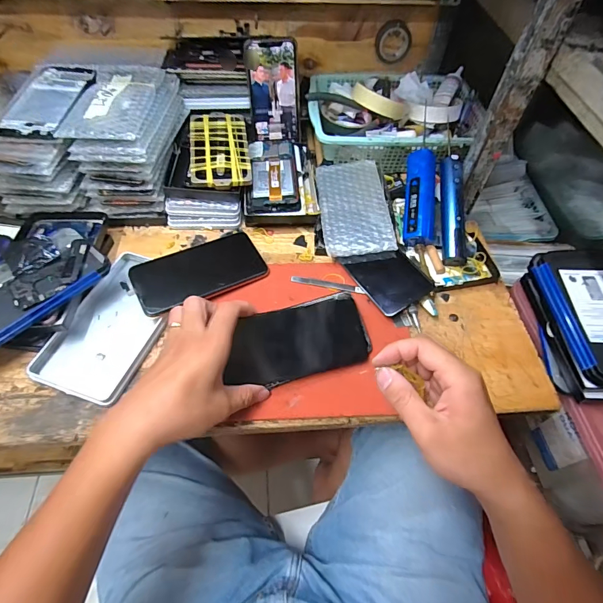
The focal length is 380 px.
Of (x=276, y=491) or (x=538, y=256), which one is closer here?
(x=538, y=256)

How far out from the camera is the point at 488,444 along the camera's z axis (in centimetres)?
27.6

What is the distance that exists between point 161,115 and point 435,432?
482mm

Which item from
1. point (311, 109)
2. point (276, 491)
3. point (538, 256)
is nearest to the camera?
point (538, 256)

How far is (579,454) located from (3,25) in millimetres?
940

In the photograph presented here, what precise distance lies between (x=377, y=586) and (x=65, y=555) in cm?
32.3

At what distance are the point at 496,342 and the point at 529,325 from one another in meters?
0.09

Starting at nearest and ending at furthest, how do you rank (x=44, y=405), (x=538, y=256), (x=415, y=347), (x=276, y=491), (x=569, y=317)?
(x=415, y=347) → (x=44, y=405) → (x=569, y=317) → (x=538, y=256) → (x=276, y=491)

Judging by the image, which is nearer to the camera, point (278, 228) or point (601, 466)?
point (601, 466)

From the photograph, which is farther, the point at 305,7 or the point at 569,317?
the point at 305,7

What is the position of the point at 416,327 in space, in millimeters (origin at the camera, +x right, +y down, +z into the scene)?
(135, 31, 445)

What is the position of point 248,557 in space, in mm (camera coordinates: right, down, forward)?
(-64, 312, 458)

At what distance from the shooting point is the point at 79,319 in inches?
16.92

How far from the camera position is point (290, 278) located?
475mm

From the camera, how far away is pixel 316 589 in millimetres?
428

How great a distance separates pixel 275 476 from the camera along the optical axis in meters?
0.98

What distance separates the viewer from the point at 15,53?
564 mm

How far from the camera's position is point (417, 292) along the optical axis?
17.70 inches

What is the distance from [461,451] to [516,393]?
17.2 cm

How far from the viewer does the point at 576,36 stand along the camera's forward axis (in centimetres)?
37.5

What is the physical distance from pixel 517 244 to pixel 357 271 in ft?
1.17

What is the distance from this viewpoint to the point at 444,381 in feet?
0.96

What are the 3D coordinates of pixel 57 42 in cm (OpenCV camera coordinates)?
(-35.9, -38.1, 55.5)
